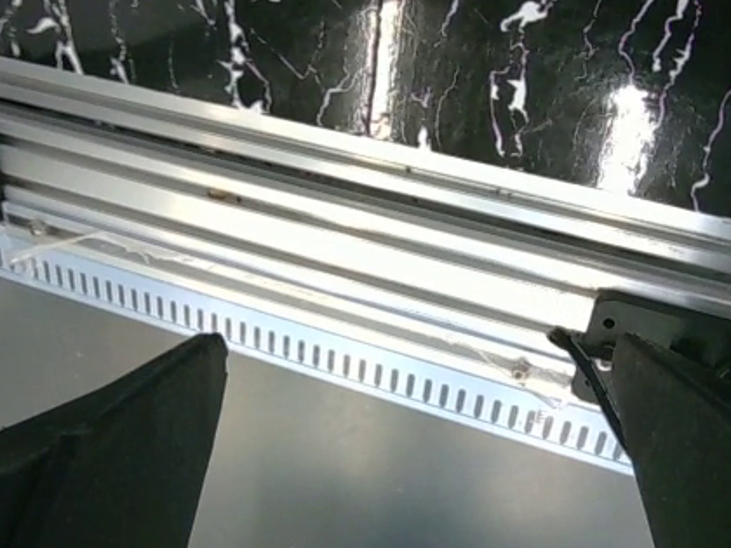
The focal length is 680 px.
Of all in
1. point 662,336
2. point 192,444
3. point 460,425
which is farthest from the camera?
point 460,425

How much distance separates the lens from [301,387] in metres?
0.474

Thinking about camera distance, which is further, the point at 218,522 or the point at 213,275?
the point at 218,522

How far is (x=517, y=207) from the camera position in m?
0.362

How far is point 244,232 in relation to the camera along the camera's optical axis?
43.7 centimetres

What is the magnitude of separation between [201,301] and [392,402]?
0.147 meters

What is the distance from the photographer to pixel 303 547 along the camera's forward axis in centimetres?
55.0

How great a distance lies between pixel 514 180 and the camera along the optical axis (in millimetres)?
354

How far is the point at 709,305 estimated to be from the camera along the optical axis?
0.340 m

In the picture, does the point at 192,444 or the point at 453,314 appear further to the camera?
the point at 453,314

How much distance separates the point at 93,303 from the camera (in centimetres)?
51.6

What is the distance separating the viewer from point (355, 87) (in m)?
0.366

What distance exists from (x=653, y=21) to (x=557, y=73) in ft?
0.160

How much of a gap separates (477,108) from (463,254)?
8.6cm

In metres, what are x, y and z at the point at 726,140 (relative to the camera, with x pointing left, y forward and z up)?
(-0.169, 0.304, 0.063)

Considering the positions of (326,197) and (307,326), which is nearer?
(326,197)

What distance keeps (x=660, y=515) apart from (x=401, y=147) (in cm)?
27.9

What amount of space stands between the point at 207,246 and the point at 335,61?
15.5 cm

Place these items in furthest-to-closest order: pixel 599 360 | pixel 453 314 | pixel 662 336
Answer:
pixel 453 314 → pixel 599 360 → pixel 662 336

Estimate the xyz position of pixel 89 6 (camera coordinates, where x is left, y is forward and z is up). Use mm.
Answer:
(161, 409, 157)

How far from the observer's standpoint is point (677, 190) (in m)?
0.323

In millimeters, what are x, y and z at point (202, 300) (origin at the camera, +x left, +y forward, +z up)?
(109, 473, -18)

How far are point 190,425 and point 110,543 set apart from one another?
3.3 cm
